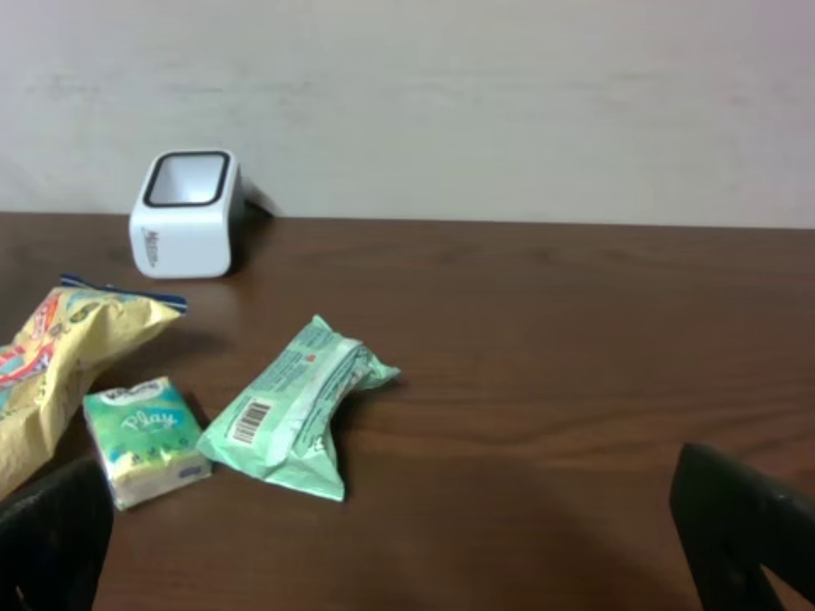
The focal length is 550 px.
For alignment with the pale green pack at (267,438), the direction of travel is left.
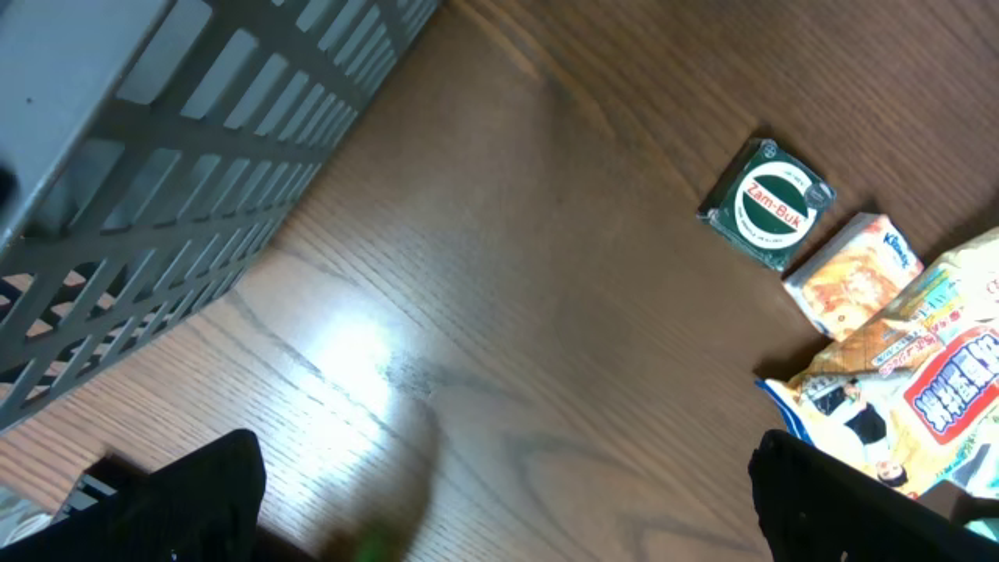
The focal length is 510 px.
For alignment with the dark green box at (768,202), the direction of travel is right.
